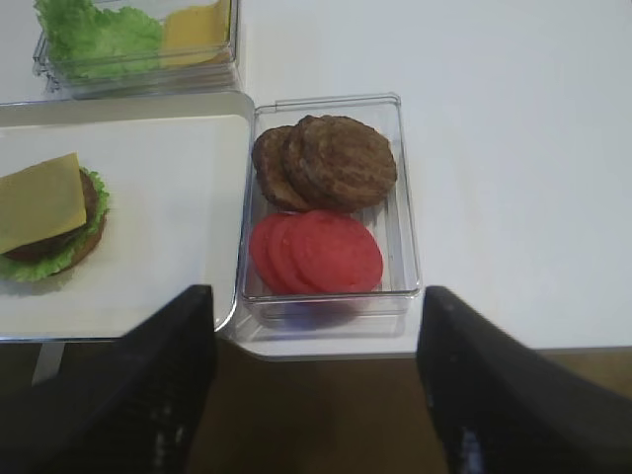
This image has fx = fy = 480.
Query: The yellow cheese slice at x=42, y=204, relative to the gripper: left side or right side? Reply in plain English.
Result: From the hand's current position, the yellow cheese slice at x=42, y=204 is to the left.
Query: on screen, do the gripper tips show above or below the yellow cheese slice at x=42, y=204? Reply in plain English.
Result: The gripper tips appear below the yellow cheese slice at x=42, y=204 in the frame.
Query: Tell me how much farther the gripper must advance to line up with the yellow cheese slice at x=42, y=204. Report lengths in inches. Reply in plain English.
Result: Only counting the approach direction, the yellow cheese slice at x=42, y=204 is forward of the fingertip plane by 11.2 inches.
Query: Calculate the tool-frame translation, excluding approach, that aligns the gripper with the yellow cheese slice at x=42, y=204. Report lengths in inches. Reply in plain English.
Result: To line the gripper up with the yellow cheese slice at x=42, y=204 in its own frame, it should move 9.1 inches to the left and 2.7 inches down.
